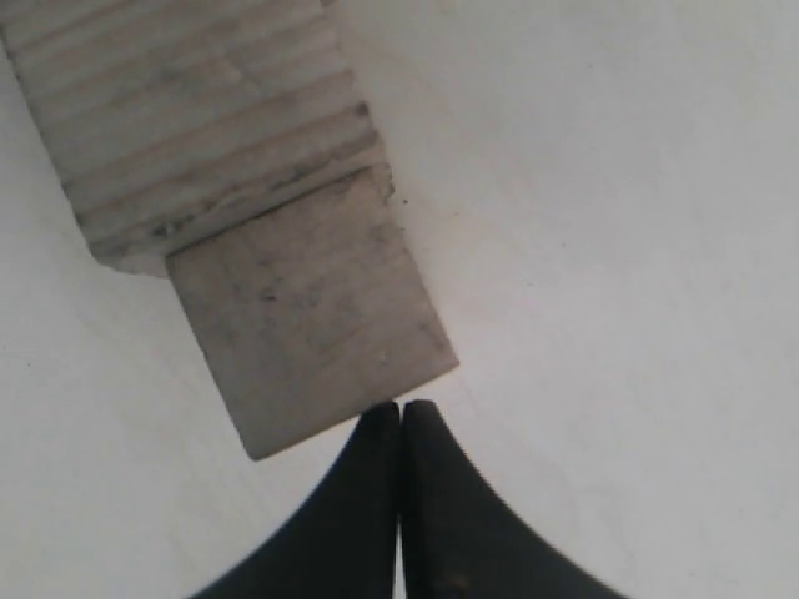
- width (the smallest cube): 3.7cm
